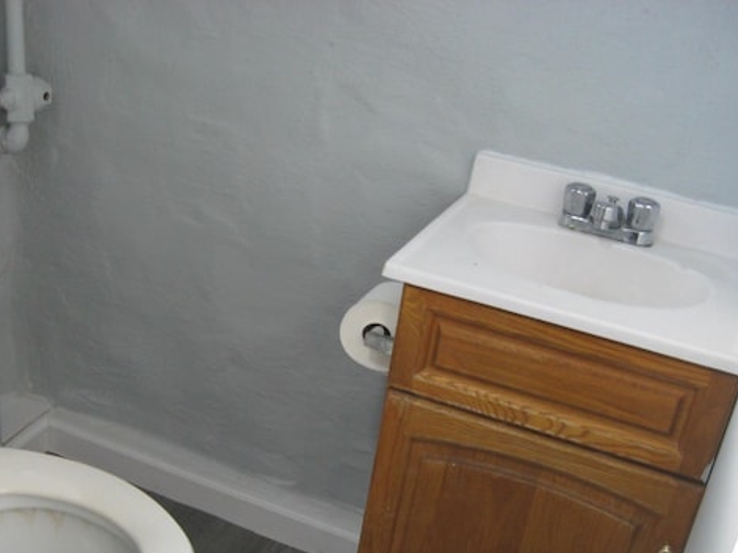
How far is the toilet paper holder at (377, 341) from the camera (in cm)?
164.3
